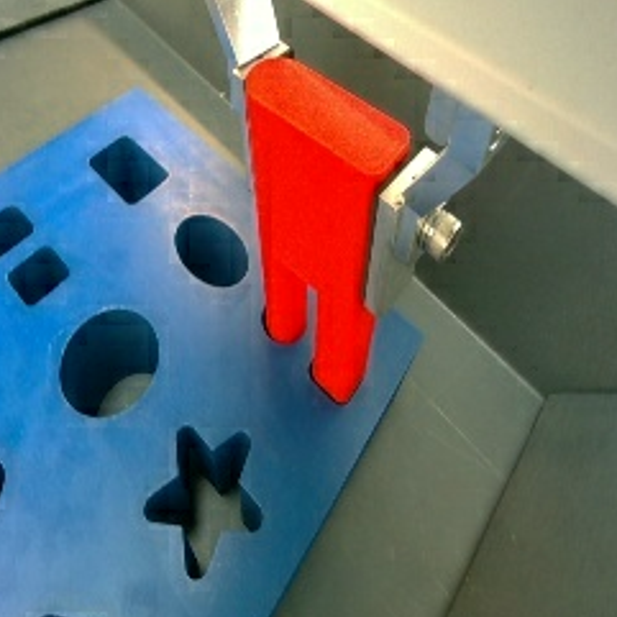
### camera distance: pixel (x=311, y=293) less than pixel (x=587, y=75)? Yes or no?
no

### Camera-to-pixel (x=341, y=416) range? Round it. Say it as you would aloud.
eighteen centimetres

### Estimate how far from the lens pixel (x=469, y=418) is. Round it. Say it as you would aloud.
twenty-four centimetres

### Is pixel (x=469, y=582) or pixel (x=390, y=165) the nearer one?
pixel (x=390, y=165)

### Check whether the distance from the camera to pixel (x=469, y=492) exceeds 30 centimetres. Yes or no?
no

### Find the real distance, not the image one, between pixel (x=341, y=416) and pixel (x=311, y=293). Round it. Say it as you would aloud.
five centimetres

